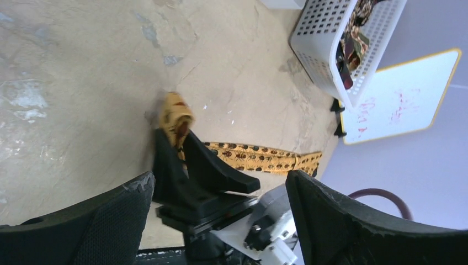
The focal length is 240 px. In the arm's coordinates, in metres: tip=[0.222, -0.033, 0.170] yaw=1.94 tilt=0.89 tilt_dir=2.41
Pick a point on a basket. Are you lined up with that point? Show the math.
Basket: pixel (325, 16)
Spot straight below the gripper: (113, 110)
Gap right in the picture ≈ 0.322 m
Gap up in the picture ≈ 0.090 m
Picture right, in the arm's axes = (cos(yaw), sin(yaw)) = (cos(1.94), sin(1.94)) = (-0.361, 0.933)
Picture up, in the arm's axes = (-sin(yaw), cos(yaw)) = (-0.933, -0.361)
Move = gap right × picture right + gap up × picture up = 0.322 × (-0.361, 0.933) + 0.090 × (-0.933, -0.361) = (-0.200, 0.268) m
Target = tip + move = (0.222, -0.033) + (-0.200, 0.268) = (0.022, 0.235) m
Distance to move = √((-0.200)² + 0.268²) = 0.334 m
Lined up (within 0.02 m)? 0.334 ≥ 0.02, so no
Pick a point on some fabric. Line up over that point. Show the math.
Fabric: pixel (249, 157)
Spot straight below the gripper: (113, 110)
Gap right in the picture ≈ 0.218 m
Gap up in the picture ≈ -0.155 m
Picture right, in the arm's axes = (cos(yaw), sin(yaw)) = (cos(1.94), sin(1.94)) = (-0.361, 0.933)
Picture up, in the arm's axes = (-sin(yaw), cos(yaw)) = (-0.933, -0.361)
Move = gap right × picture right + gap up × picture up = 0.218 × (-0.361, 0.933) + (-0.155) × (-0.933, -0.361) = (0.066, 0.259) m
Target = tip + move = (0.222, -0.033) + (0.066, 0.259) = (0.288, 0.226) m
Distance to move = √(0.066² + 0.259²) = 0.267 m
Already lined up (within 0.02 m)? 0.267 ≥ 0.02, so no
